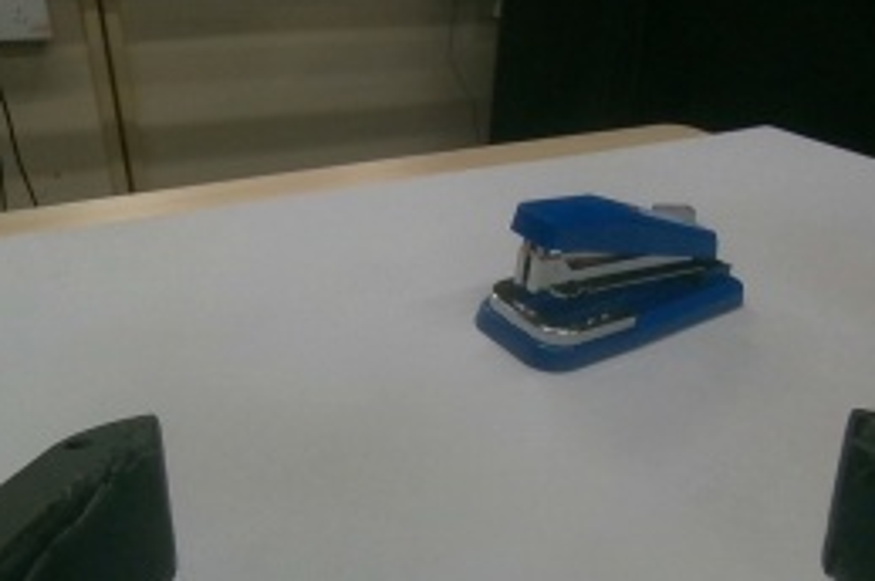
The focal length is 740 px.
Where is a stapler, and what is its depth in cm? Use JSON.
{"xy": [623, 278], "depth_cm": 32.1}
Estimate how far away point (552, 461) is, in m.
0.255
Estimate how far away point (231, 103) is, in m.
1.499
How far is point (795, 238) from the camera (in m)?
0.443
